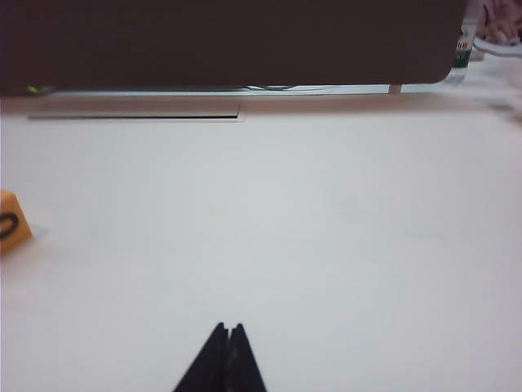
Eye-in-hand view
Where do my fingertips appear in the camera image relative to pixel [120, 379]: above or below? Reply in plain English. In the camera image, the fingertips are above pixel [120, 379].
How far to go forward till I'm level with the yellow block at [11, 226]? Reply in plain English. Along where the gripper points, the separation between its tips and the yellow block at [11, 226] is 21.6 cm.
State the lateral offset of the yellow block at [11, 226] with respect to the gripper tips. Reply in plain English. To line the gripper up with the yellow block at [11, 226], it needs to move 23.5 cm to the left.
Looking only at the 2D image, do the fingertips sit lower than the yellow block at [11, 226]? Yes.
